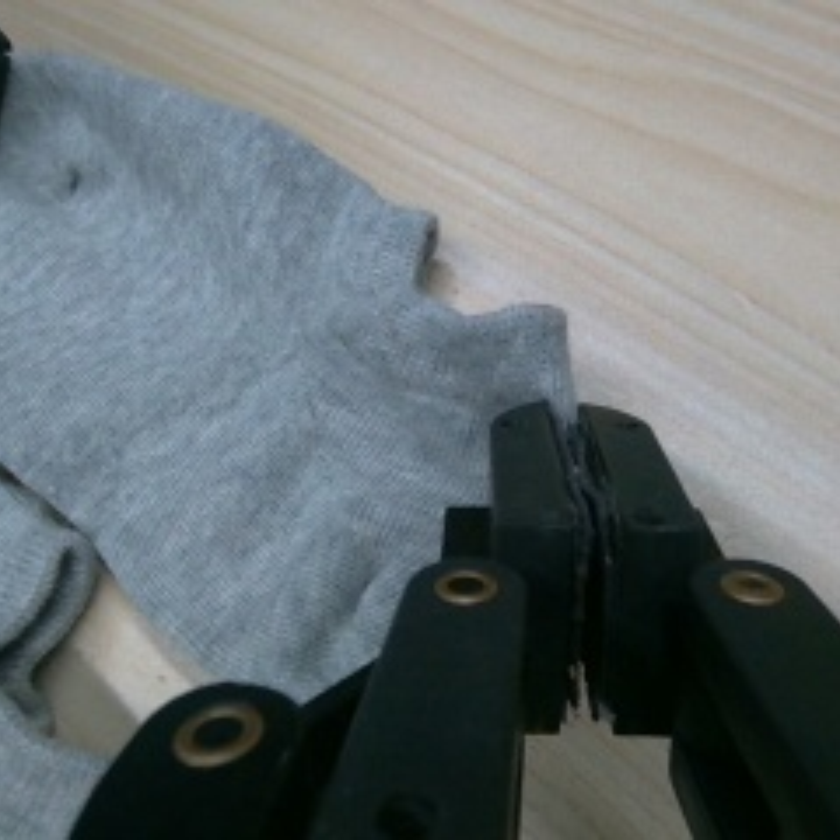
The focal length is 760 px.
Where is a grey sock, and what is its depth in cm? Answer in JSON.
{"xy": [134, 281], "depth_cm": 14.4}
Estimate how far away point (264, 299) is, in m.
0.131
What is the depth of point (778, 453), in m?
0.119
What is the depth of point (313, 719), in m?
0.061
